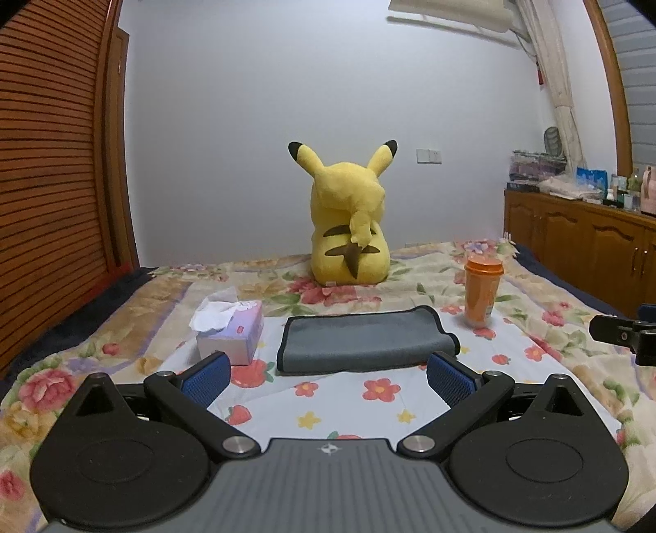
Prompt: For this image, determine the depth of point (289,225).
Response: Maybe 1.88 metres.

Prompt: Depth-wise, how much farther is point (224,260) than point (311,354)?
Response: It's 1.44 metres deeper.

Prompt: Okay, point (177,92) versus point (75,303): which one's closer to the camera?
Response: It's point (75,303).

Prompt: Find the depth of point (522,200).
Response: Approximately 1.69 metres.

Prompt: What's the range from the camera to point (324,184)?
Response: I'd estimate 0.81 metres.

Prompt: How far off is point (177,92) from point (289,225)?
Response: Roughly 1.20 metres.

